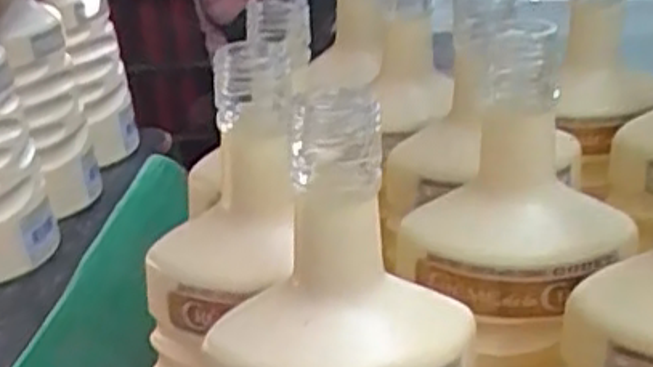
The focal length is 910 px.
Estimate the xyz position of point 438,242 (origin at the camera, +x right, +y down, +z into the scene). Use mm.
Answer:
(47, 25, 387)

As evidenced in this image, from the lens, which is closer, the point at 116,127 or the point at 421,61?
the point at 421,61

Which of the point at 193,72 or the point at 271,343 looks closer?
the point at 271,343

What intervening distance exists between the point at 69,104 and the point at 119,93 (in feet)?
0.208

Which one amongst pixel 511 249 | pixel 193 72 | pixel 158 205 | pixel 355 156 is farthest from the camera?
pixel 193 72

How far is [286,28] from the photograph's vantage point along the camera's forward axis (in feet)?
1.343

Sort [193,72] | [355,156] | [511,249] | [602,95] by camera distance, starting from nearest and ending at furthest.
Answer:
[355,156]
[511,249]
[602,95]
[193,72]

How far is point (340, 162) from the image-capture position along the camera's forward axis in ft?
0.965

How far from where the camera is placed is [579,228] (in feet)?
1.230

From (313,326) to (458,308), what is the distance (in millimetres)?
60

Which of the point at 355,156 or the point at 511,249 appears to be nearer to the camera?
the point at 355,156

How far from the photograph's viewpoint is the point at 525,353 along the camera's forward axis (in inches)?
15.24

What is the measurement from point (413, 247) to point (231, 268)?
0.079 meters

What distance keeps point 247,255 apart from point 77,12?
17.73 inches

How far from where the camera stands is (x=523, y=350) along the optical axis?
15.22 inches

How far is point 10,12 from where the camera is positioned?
2.207 ft

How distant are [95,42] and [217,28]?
482mm

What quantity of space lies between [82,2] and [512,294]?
1.603 feet

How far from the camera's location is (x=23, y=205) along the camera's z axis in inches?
25.98

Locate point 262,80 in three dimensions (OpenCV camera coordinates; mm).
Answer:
(-25, -40, 356)

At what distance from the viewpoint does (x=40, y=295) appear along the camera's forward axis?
661 mm

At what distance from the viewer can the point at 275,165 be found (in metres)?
0.341

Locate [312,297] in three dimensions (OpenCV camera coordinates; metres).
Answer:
(-0.005, 0.039, 0.306)
